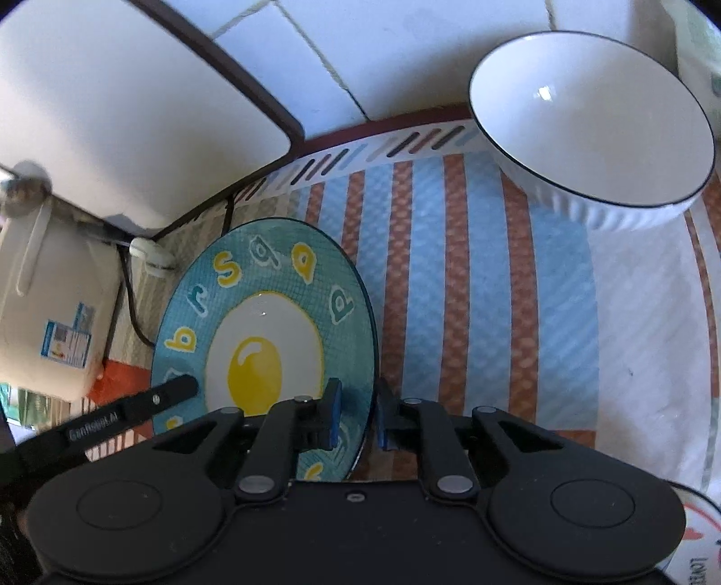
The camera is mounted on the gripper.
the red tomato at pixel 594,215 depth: Can't see any red tomato
point 608,358 camera distance: 11.3 centimetres
the striped table at pixel 564,361 z-depth: 12.3 centimetres
white bowl (x, y): 589,117
